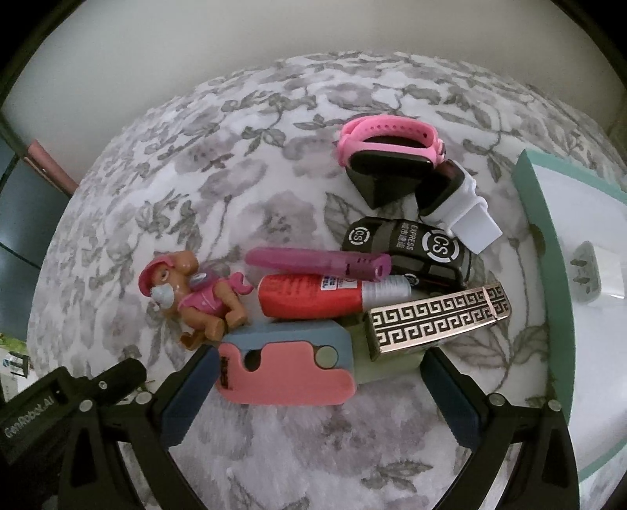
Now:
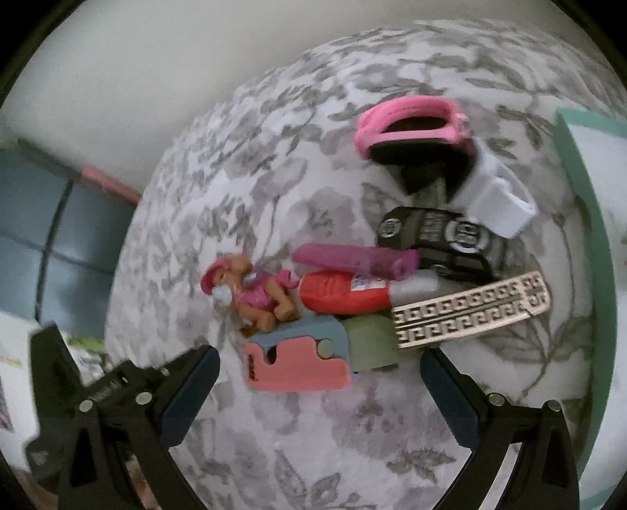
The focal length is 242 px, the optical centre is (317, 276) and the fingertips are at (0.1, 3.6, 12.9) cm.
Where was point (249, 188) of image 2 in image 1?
[198, 185]
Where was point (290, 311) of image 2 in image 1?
[243, 318]
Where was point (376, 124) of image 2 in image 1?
[359, 134]
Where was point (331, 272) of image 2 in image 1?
[295, 274]
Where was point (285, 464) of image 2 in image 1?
[242, 493]
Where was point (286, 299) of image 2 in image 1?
[239, 305]
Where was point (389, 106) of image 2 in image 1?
[372, 120]
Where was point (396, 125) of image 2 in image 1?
[375, 139]
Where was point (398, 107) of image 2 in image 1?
[380, 123]
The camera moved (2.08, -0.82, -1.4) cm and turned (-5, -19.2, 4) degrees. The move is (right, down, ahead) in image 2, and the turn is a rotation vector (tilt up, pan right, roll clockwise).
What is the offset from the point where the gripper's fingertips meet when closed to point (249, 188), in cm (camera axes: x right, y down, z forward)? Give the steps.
In image 1: (198, 185)
Lens distortion: too large to triangulate
Estimated depth ≈ 22.6 cm
Right of the camera ≈ -6.9 cm
Down from the camera ≈ -8.9 cm
Offset = (right, down, depth) - fingertips = (-6.9, -8.9, 22.6) - (0.1, 3.6, 12.9) = (-7.0, -12.5, 9.7) cm
Would closing now pinch that exact spot? no
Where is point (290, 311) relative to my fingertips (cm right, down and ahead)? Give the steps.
In image 1: (243, 318)
Lens distortion: small
Without the rotation = (243, 318) rotated by (5, 19.2, -4) degrees = (329, 297)
Shift in x = 329 - 290 = 39 px
Pixels from centre = 329 - 317 = 12 px
Depth = (focal length · move right - pixels from centre · move ahead) / shift = (242 · 2.08 - 12 · (-1.4)) / 39 = (503.36 - (-16.8)) / 39 = 520.16 / 39 = 13.3 cm
Right of the camera = (x - centre x) · depth / focal length = (290 - 317) · 13.3 / 242 = -1.5 cm
Down from the camera = (y - centre y) · depth / focal length = (311 - 276) · 13.3 / 242 = 1.9 cm
Offset = (right, down, depth) - fingertips = (-1.5, 1.9, 13.3) - (0.1, 3.6, 12.9) = (-1.6, -1.7, 0.4) cm
Would closing now pinch that exact spot? maybe
